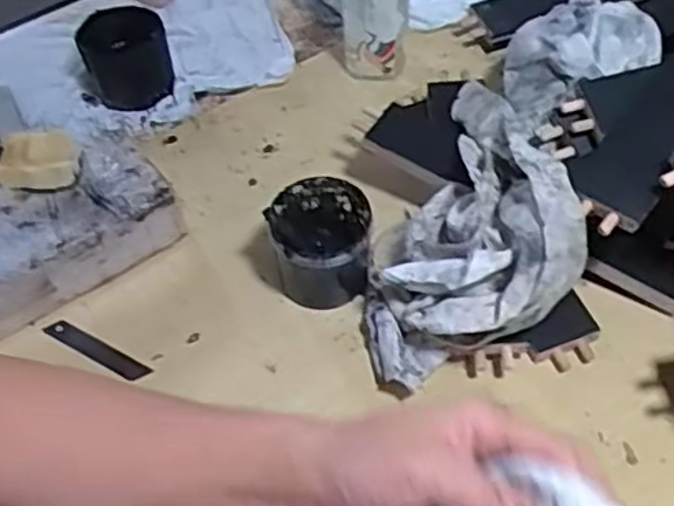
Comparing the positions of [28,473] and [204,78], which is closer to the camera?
[28,473]

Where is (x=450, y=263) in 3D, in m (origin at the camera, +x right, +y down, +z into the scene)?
(0.079, 0.008, 0.558)

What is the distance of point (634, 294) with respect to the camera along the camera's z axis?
0.631 m

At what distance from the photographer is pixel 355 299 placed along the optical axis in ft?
2.086

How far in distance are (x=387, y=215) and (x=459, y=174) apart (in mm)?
73

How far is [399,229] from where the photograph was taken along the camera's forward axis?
667 millimetres

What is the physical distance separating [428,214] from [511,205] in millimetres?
65

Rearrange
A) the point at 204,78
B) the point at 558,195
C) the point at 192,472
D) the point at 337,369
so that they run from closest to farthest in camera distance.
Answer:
the point at 192,472
the point at 558,195
the point at 337,369
the point at 204,78

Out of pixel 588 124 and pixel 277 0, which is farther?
pixel 277 0

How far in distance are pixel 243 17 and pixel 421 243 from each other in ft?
1.201

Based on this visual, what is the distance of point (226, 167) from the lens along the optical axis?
0.723m

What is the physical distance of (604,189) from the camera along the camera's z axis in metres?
0.569

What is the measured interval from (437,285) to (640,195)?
153 mm

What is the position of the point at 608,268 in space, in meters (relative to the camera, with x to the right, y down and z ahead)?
(0.213, 0.012, 0.628)

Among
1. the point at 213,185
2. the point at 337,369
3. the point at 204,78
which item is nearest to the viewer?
the point at 337,369

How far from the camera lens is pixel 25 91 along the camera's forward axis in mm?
824

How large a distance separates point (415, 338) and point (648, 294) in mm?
190

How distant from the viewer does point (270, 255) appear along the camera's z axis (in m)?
0.658

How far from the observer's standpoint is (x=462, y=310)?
55.4 centimetres

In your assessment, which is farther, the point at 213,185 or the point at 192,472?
the point at 213,185

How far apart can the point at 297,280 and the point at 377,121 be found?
14.7cm

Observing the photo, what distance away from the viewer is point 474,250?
555mm

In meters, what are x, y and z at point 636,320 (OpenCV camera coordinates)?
(0.236, 0.053, 0.631)
